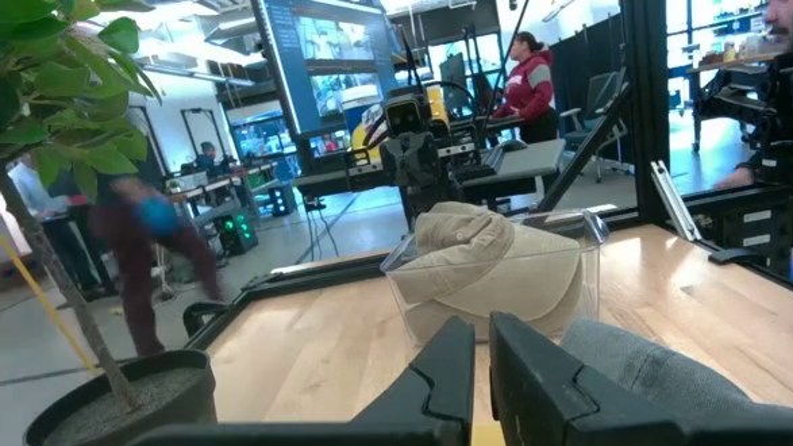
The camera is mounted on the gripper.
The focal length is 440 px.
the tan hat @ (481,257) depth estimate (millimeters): 474
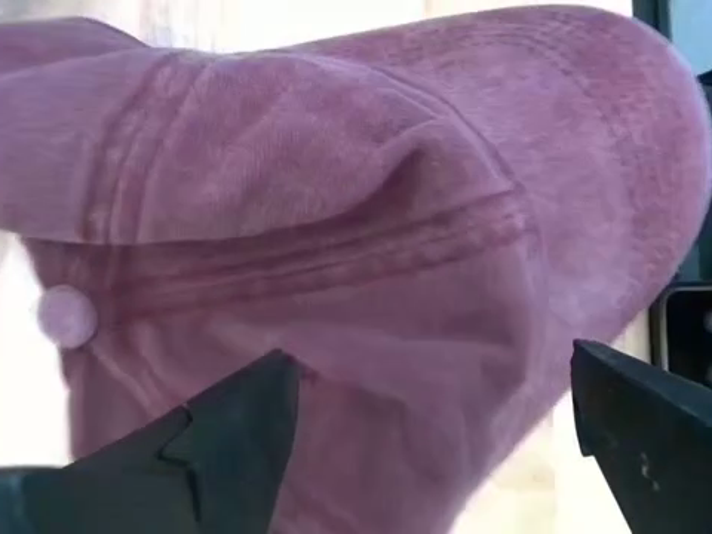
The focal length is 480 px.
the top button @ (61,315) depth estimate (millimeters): 121
